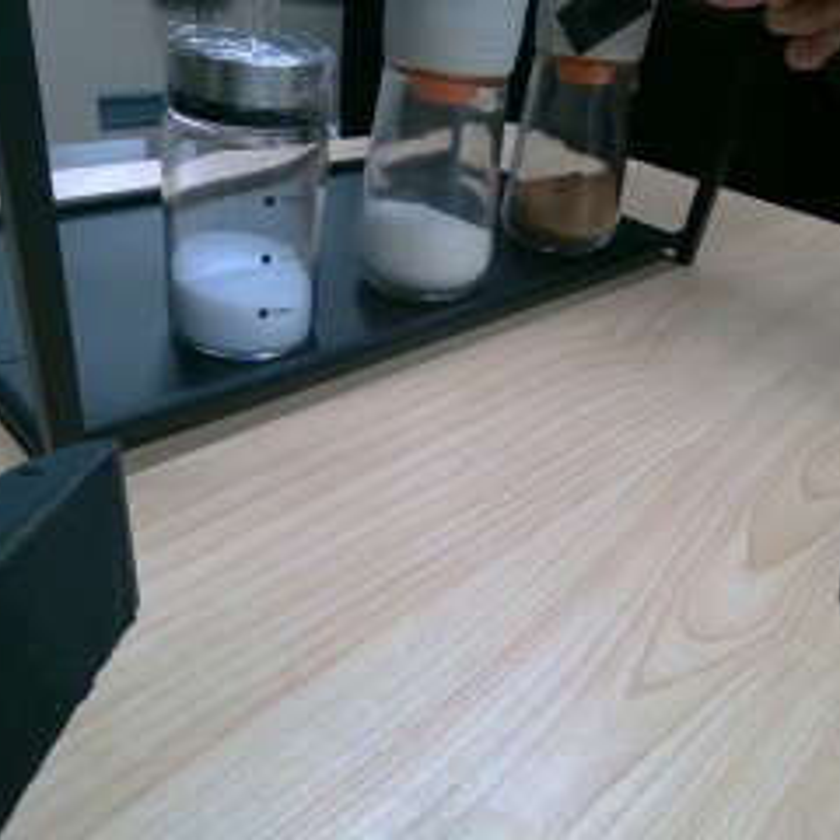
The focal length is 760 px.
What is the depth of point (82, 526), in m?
0.082
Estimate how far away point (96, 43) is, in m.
1.655
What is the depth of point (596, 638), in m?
0.250
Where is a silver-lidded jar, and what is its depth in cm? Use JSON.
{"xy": [243, 131], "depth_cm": 29.6}
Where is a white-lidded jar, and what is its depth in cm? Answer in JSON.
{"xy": [428, 201], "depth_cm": 39.6}
